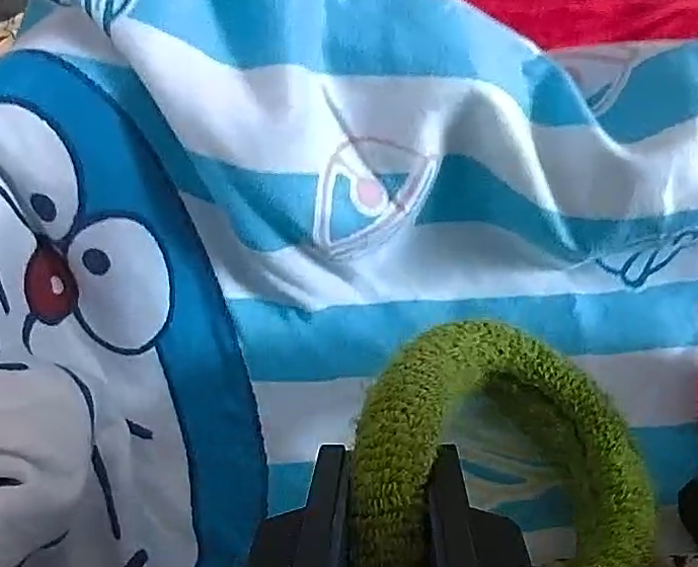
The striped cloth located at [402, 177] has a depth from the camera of 14.5 centimetres.
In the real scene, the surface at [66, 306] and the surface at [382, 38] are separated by 9.5 centimetres, point to point.
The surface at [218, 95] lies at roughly 12.2 centimetres from the camera.
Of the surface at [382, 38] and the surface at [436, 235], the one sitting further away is the surface at [436, 235].
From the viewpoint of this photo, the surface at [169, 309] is 14.6 centimetres away.
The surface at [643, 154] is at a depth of 13.7 centimetres.
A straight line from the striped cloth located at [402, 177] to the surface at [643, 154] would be 5.9 centimetres long.
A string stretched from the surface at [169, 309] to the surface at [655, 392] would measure 12.6 centimetres.
